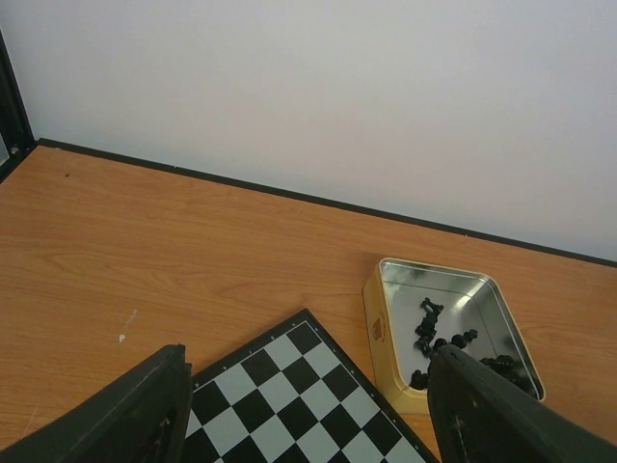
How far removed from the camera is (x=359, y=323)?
0.492 meters

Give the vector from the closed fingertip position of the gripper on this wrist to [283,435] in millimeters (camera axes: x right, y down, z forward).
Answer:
(-22, 159, 263)

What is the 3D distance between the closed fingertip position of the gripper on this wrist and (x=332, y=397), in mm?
333

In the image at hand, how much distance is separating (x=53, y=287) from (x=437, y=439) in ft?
1.484

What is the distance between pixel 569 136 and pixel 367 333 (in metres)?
0.441

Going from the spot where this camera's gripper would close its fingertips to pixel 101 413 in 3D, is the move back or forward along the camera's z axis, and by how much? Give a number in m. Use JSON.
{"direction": "back", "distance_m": 0.032}

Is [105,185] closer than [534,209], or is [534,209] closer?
[105,185]

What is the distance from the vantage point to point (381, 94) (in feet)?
1.756

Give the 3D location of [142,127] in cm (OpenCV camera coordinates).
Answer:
(-25.4, -16.3, 58.3)

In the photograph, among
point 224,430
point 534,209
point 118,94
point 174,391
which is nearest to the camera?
point 174,391

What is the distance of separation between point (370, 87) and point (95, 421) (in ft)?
1.766

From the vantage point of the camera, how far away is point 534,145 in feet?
1.937

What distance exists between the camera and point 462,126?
0.570 metres

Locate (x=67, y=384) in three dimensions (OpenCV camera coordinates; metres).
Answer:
(-0.227, 0.145, 0.355)

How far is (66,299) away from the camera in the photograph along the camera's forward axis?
41.2 centimetres

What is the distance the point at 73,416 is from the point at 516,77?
0.609 metres

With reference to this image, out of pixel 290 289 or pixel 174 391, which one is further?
pixel 290 289

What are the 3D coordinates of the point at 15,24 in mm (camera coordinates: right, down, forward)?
(-372, -267, 481)

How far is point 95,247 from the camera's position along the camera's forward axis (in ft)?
1.537

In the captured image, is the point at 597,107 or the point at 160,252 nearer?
the point at 160,252

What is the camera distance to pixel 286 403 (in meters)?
0.380

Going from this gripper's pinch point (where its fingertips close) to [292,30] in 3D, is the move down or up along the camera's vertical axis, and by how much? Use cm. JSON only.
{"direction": "up", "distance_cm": 29.2}

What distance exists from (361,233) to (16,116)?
0.553 meters

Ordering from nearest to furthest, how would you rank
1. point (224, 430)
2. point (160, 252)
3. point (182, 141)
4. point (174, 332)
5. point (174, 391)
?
point (174, 391) → point (224, 430) → point (174, 332) → point (160, 252) → point (182, 141)

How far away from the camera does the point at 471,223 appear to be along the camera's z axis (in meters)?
0.716

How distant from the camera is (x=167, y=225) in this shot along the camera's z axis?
1.715 ft

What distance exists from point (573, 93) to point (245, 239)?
510 mm
